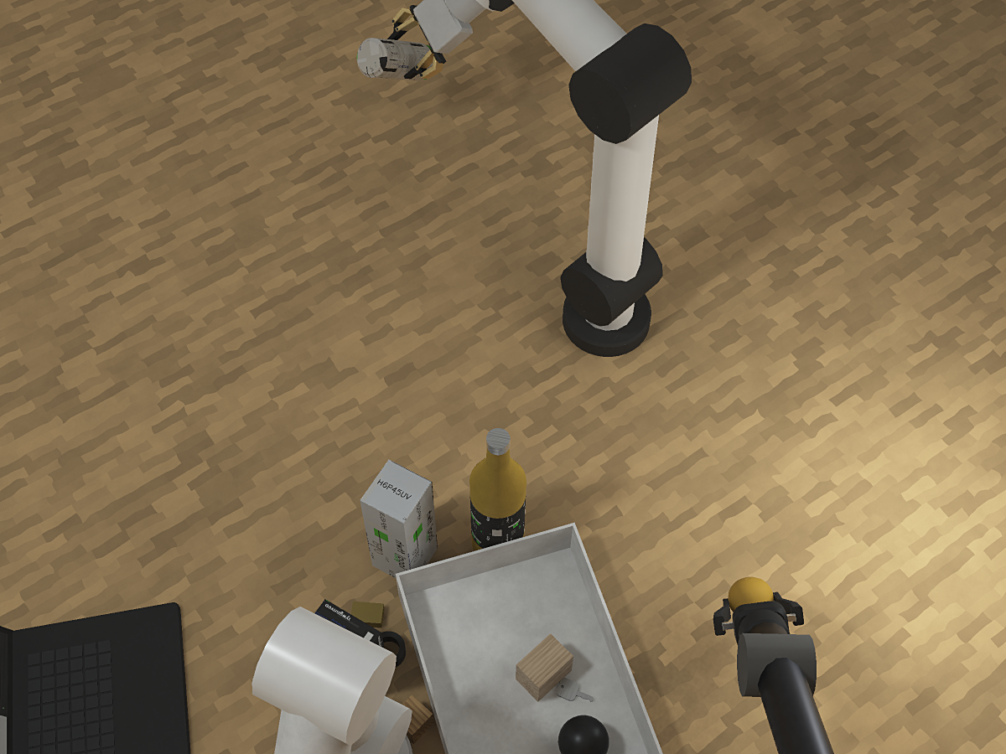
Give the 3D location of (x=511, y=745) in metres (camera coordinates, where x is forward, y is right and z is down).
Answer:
(1.757, 0.012, 0.490)

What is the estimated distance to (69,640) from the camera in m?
1.822

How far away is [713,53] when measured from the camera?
2.452 m

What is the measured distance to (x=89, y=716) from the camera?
5.788 ft

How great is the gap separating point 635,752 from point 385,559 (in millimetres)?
430

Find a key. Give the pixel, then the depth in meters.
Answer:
(571, 690), 1.794 meters

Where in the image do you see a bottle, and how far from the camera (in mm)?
(497, 494), 1731 mm

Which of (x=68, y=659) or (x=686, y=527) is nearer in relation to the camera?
(x=68, y=659)

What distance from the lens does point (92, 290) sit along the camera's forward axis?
2155 mm

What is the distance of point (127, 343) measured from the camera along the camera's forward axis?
210.0cm

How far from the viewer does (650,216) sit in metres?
2.243

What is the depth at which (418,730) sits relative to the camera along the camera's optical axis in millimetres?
1739

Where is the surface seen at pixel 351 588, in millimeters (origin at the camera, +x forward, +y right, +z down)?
(1878, -215, 301)

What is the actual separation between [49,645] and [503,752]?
2.106ft

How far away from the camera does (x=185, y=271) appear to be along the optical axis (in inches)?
85.65

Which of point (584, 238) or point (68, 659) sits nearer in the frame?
point (68, 659)

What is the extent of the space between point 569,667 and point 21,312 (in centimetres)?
105.6

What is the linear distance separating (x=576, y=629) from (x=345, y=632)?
1.713 ft
